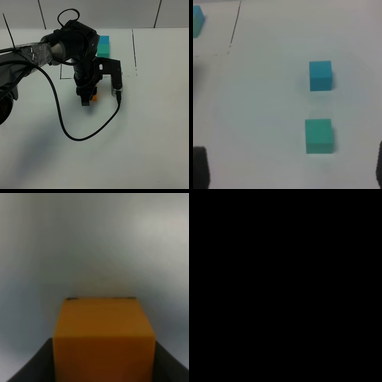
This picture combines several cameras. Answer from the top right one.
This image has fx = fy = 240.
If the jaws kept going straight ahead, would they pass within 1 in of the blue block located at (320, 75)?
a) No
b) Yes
a) No
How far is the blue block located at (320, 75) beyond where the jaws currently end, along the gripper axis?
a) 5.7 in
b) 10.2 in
b) 10.2 in
